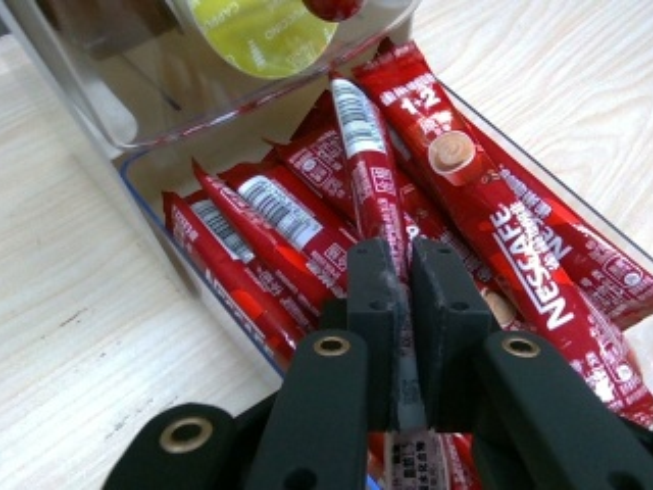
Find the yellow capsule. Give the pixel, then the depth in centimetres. <260, 35>, 12.6 cm
